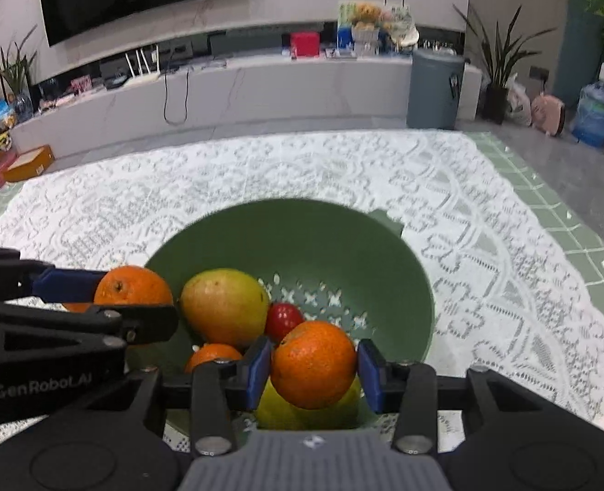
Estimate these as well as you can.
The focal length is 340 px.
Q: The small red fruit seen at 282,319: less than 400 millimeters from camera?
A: Yes.
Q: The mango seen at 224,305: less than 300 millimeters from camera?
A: Yes.
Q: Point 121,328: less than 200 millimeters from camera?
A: Yes.
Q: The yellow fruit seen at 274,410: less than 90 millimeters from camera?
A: No.
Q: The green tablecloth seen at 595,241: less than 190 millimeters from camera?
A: No.
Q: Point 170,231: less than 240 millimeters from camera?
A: No.
